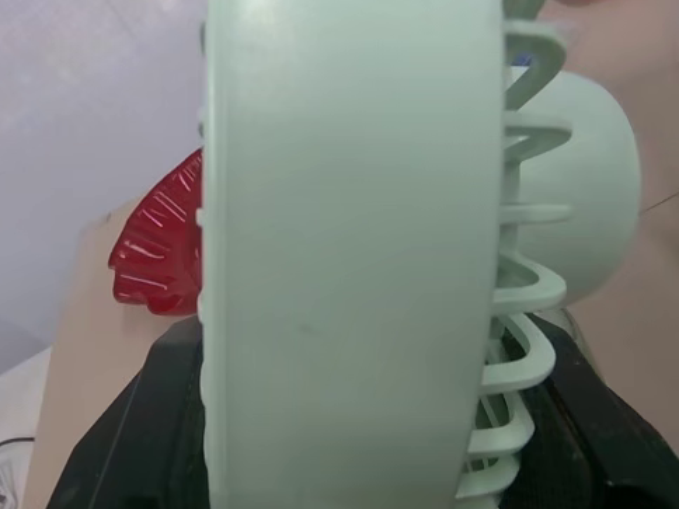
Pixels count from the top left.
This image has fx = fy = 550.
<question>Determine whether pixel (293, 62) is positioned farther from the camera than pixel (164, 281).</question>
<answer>no</answer>
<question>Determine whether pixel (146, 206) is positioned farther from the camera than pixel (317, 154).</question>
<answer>yes</answer>
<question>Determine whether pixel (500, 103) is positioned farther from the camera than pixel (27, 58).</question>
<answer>no</answer>
